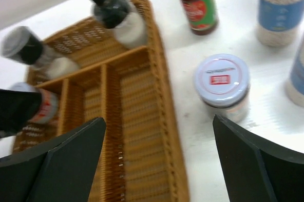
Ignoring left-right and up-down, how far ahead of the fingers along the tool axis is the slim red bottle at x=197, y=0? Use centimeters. 22.0 cm forward.
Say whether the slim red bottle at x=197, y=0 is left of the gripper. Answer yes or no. no
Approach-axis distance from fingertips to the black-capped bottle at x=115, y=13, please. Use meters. Around 0.211 m forward.
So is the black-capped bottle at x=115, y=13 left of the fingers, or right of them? Going by the photo, left.
